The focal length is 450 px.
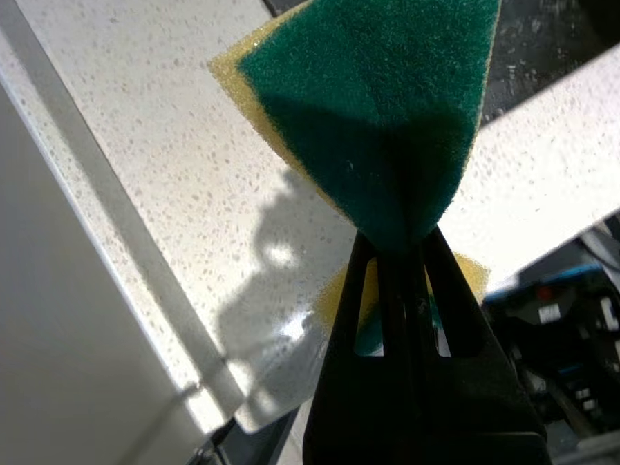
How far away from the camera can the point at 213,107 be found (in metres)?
0.33

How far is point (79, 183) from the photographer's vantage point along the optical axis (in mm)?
297

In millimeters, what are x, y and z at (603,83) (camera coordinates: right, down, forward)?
(210, -107, 298)

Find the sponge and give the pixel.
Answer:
(373, 99)

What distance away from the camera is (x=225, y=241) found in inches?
12.95

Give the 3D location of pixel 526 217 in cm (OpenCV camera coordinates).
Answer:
(15.4, -1.0, 30.1)

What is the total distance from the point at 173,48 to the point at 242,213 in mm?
132

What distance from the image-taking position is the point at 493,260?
0.30 metres

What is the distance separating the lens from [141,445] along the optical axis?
26.9 cm

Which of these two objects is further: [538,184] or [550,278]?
[550,278]

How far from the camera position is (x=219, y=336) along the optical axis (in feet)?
1.07

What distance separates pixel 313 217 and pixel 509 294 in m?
0.75

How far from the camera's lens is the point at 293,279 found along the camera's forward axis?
0.32 meters

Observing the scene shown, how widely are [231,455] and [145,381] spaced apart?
134 mm

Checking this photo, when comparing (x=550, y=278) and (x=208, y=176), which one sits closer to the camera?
(x=208, y=176)

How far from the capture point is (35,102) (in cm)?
30.2

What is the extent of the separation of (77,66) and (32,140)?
0.08m

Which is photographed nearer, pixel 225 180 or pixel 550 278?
pixel 225 180
